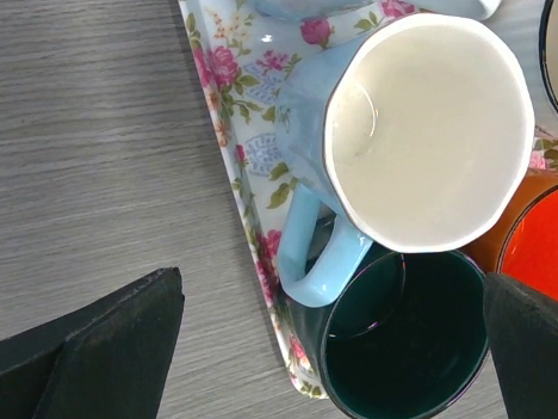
Q: Which has the larger depth value, point (75, 351) or point (157, 375)?
A: Point (157, 375)
Q: i need the depth for point (426, 54)
I need it in inches. A rough figure will do.
A: Roughly 8 in
Q: Estimate how far point (426, 54) lies from point (75, 351) in the physical scene. I need it in inches. A rough figure will do.
A: Roughly 6 in
Q: Please report the distance between the lens and point (137, 108). I need it in inches. A rough figure will do.
A: Roughly 10 in
Q: Depth to point (196, 76), please. I need it in inches. A rough figure will do.
A: Roughly 10 in
Q: What is the distance between the camera and point (235, 93)? I need it in inches. A rough figure will do.
A: Roughly 10 in
Q: How far does point (502, 102) lie from the point of view of this shot? I need it in inches. A rough figure will do.
A: Roughly 7 in
